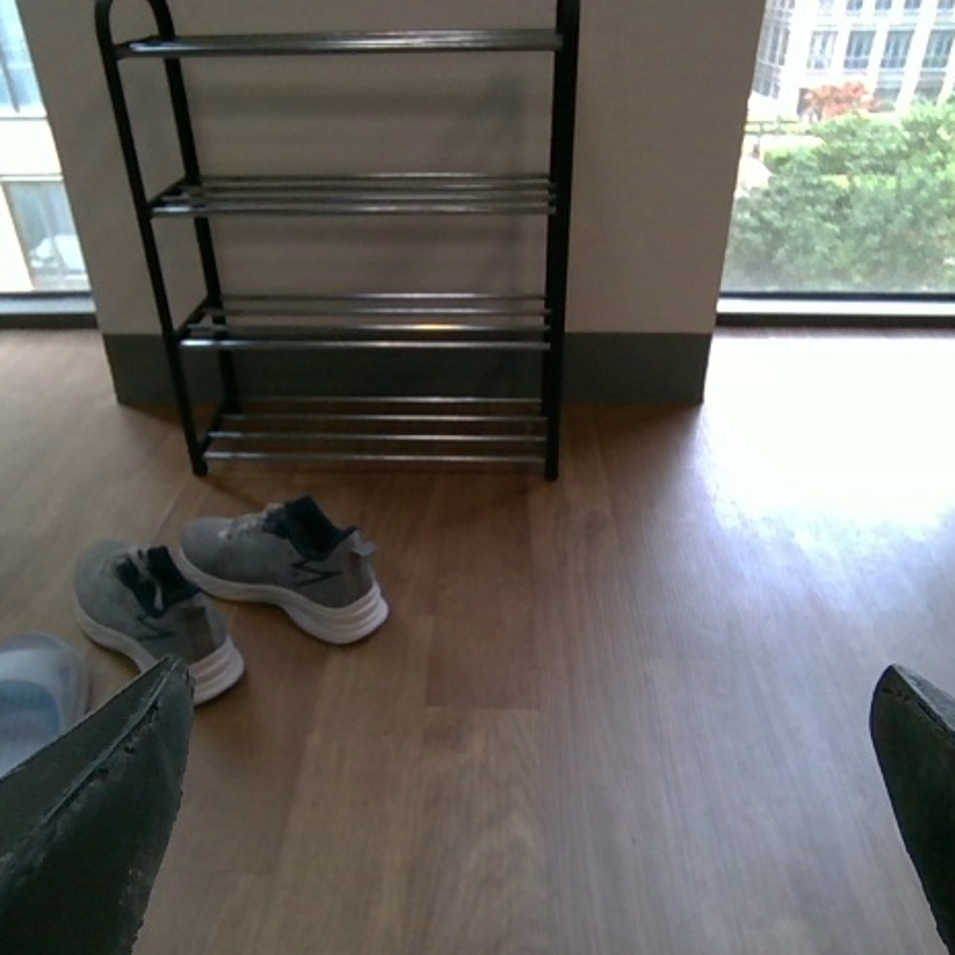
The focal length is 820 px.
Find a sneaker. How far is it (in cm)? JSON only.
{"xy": [282, 555], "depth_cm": 85.6}
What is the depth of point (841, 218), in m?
1.747
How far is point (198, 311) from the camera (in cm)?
129.0
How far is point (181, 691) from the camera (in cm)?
9.7
